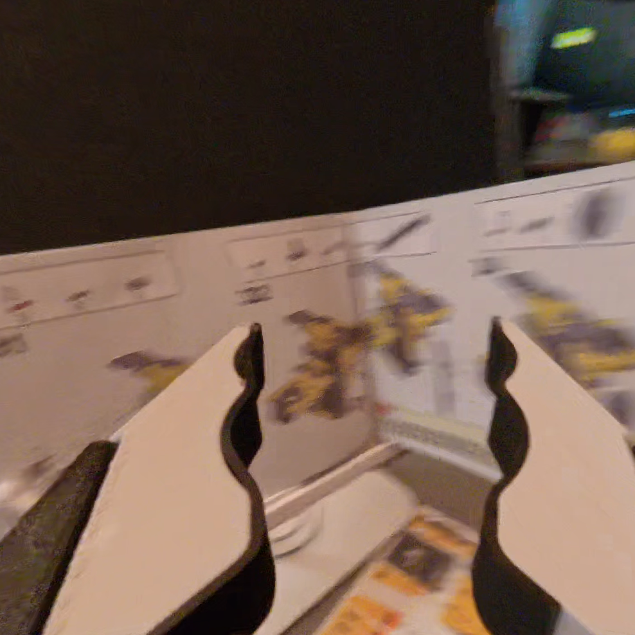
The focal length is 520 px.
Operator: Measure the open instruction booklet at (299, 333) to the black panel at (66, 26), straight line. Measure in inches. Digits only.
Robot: 5.6
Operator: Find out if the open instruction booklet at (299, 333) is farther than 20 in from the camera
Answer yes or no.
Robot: No
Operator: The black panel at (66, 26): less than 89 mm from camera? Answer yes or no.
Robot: No
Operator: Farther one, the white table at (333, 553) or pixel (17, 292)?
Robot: white table at (333, 553)
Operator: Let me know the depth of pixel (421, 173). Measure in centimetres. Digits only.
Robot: 32.3
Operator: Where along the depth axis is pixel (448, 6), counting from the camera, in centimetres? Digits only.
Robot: 33.8
